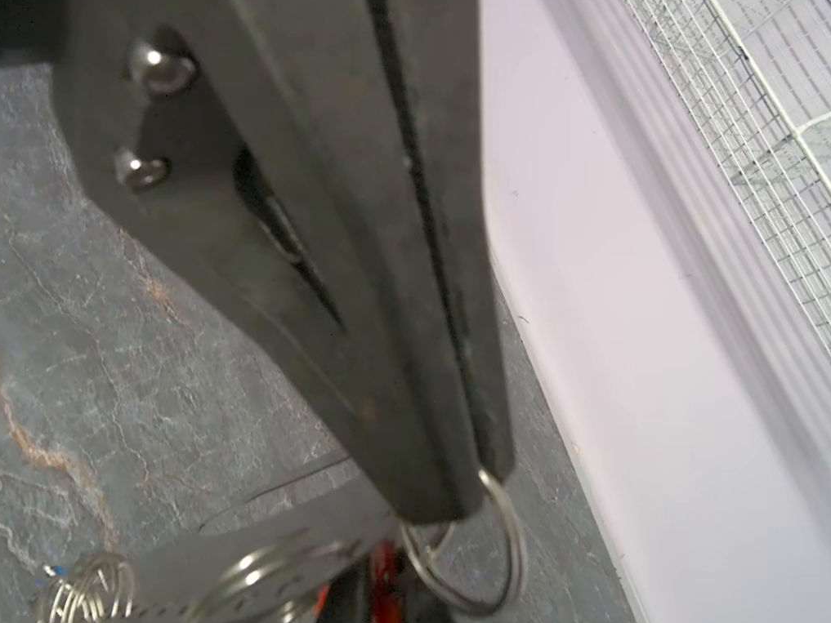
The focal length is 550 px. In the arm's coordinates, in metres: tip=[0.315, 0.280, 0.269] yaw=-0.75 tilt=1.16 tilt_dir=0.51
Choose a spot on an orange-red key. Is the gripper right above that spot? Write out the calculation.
Orange-red key: pixel (382, 563)
Spot straight below the gripper: (376, 580)
Error right in the image ≈ -0.005 m
Error up in the image ≈ 0.001 m
Image right, in the arm's axes = (cos(yaw), sin(yaw)) = (cos(-0.75), sin(-0.75)) = (0.732, -0.682)
Image up, in the arm's axes = (-sin(yaw), cos(yaw)) = (0.682, 0.732)
Move = error right · image right + error up · image up = -0.005 · (0.732, -0.682) + 0.001 · (0.682, 0.732) = (-0.003, 0.004) m
New position = tip + move = (0.315, 0.280) + (-0.003, 0.004) = (0.312, 0.284) m
Length of the move = √((-0.003)² + 0.004²) = 0.005 m
Lined up (within 0.02 m)? 0.005 < 0.02, so yes
